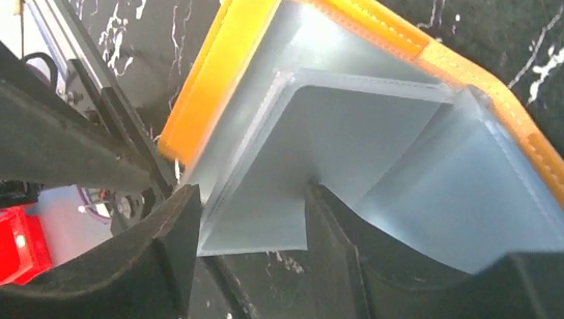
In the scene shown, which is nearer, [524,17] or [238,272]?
[524,17]

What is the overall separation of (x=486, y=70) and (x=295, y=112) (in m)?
0.062

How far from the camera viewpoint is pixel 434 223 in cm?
14.5

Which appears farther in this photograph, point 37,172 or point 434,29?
point 37,172

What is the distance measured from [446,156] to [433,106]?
0.017 metres

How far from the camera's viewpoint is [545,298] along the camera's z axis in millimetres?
34

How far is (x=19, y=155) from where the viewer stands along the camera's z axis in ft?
0.577

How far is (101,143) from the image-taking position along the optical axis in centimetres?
16.9

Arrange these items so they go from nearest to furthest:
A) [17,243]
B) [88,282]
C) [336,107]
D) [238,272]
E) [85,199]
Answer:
[88,282]
[336,107]
[238,272]
[85,199]
[17,243]

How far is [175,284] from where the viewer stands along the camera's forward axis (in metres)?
0.105

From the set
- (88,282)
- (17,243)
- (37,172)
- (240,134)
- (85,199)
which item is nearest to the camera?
(88,282)

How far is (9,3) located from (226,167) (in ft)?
2.003

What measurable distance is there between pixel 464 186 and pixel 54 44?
19.78 inches

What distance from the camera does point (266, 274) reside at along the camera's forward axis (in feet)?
0.821

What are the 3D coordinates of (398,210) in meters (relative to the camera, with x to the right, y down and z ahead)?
(0.039, 0.017, 0.156)

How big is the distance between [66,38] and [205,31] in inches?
11.21

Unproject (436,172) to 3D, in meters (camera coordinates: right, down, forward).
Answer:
(0.047, 0.004, 0.141)

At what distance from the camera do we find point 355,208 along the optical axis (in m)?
0.165

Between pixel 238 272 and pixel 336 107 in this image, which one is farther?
pixel 238 272

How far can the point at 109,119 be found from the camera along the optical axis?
393 millimetres

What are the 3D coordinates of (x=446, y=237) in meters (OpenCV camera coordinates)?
(0.050, 0.024, 0.142)

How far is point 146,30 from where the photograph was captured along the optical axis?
0.307 m

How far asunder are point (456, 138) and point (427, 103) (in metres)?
0.014
